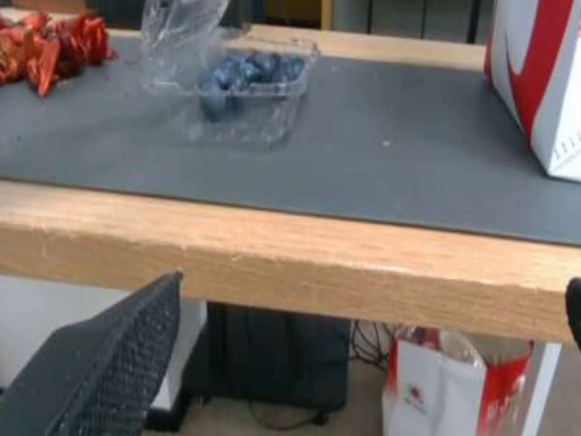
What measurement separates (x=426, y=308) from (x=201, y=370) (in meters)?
1.130

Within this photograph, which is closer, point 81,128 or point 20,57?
point 81,128

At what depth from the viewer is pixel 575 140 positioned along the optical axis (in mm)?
273

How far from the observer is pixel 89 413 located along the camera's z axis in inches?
3.10

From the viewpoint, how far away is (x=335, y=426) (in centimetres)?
119.4

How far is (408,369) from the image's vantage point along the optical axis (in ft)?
3.240

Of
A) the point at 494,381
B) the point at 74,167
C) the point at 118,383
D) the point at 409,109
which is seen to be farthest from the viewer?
the point at 494,381

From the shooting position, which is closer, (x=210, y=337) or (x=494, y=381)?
(x=494, y=381)

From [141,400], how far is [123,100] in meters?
0.337

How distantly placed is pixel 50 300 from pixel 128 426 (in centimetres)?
118.2

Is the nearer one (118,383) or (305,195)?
(118,383)

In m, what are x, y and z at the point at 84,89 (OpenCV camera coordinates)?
(-0.177, -0.082, 0.425)

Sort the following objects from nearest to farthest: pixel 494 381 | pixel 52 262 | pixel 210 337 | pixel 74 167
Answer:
pixel 52 262 → pixel 74 167 → pixel 494 381 → pixel 210 337

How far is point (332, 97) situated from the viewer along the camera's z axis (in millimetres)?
440

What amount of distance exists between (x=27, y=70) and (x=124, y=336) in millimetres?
410

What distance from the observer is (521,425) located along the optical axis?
2.998 ft

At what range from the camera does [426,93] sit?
469mm

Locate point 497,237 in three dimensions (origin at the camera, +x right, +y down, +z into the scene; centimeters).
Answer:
(10.4, 0.7, 22.6)

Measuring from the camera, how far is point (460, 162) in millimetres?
311

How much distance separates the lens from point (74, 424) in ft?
0.243

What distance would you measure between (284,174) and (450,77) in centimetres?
33.0

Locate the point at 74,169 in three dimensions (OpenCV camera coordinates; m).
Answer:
(-0.124, -0.020, 0.281)

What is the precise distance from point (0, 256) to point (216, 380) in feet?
3.419
